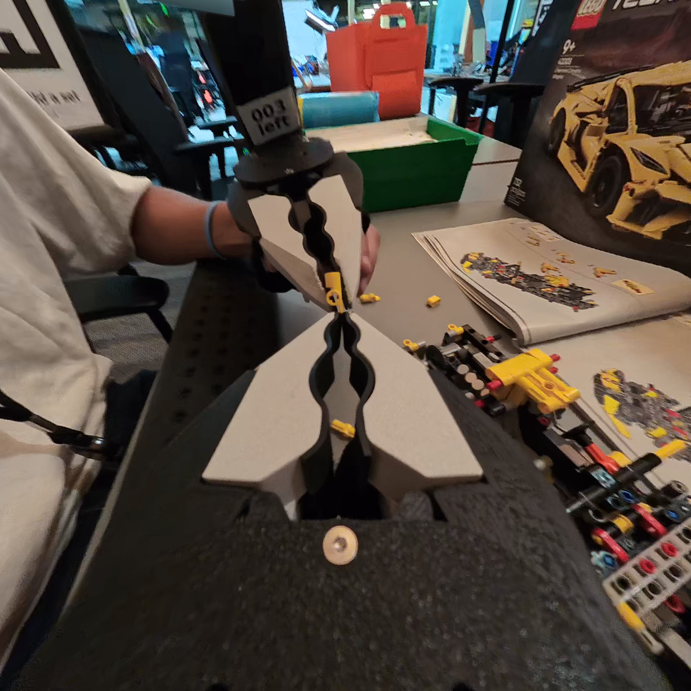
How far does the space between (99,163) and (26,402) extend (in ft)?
0.843

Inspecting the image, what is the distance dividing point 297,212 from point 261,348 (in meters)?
0.123

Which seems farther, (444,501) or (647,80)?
(647,80)

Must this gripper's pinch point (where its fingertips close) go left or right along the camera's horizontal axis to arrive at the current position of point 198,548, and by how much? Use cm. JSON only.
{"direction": "left", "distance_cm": 2.4}

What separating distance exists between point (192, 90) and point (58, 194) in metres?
4.556

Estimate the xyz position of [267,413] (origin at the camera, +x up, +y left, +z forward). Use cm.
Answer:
(-1.9, 2.1, 8.0)

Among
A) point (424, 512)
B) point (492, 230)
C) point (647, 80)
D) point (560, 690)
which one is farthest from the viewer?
point (492, 230)

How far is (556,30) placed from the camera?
1.068 m

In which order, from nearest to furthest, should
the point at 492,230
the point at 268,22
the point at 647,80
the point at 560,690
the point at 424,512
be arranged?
the point at 560,690 → the point at 424,512 → the point at 268,22 → the point at 647,80 → the point at 492,230

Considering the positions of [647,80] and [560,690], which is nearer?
[560,690]

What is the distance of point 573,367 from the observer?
0.253 meters

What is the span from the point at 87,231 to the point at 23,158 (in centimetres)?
7.2

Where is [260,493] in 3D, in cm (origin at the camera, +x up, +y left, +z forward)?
(-3.2, 1.8, 6.2)

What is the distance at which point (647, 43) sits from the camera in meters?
0.303

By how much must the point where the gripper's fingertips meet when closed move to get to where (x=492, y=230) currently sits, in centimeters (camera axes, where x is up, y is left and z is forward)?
(16.6, -23.3, 30.4)

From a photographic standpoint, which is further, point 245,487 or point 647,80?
point 647,80

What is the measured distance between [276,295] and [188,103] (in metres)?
4.575

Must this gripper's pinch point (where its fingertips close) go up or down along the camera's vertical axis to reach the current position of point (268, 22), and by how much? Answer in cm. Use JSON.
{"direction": "up", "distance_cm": 15.8}

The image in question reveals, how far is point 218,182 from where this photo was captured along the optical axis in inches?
53.28

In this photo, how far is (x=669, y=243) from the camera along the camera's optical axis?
31.4 cm

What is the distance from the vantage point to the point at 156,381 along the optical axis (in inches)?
9.23

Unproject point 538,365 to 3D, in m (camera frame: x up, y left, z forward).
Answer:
(-0.013, -0.120, 0.180)

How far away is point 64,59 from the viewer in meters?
0.431

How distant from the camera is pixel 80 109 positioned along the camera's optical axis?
462 mm

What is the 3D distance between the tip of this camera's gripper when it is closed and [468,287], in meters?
0.248

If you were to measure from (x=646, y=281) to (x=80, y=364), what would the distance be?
1.858ft

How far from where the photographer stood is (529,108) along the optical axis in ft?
3.117
